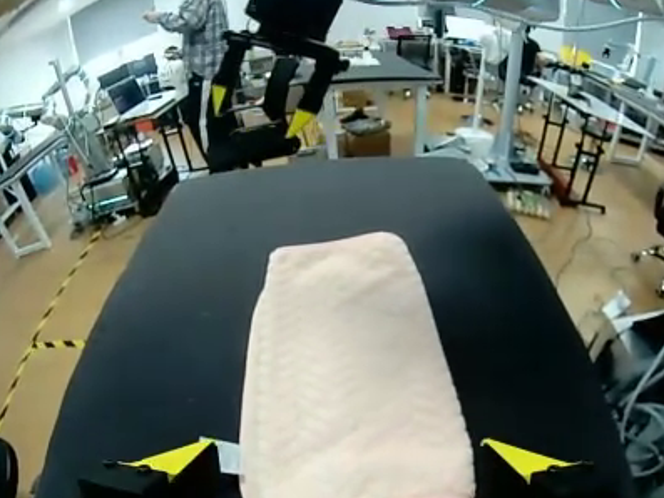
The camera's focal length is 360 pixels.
Along the viewing direction, how far away is point column 474, row 263?
(a) 118.4 centimetres (b) 74.9 centimetres (c) 47.4 centimetres
c
How big is the depth gap between point column 417, row 15 and point column 515, row 386?
(a) 604.8 centimetres (b) 186.6 centimetres (c) 335.9 centimetres (d) 1088.8 centimetres
c
From the camera, how far is point column 333, row 193?
(a) 65.4 centimetres (b) 96.4 centimetres (c) 44.3 centimetres (d) 30.1 centimetres
a
Along the viewing direction, how far away is point column 343, row 388?
(a) 7.8 centimetres (b) 4.0 centimetres (c) 15.2 centimetres (d) 29.7 centimetres
d
in the picture how much farther away point column 378, row 121 is than point column 82, row 284
(a) 13.3 centimetres (b) 106.6 centimetres (c) 26.6 centimetres (d) 53.2 centimetres
d
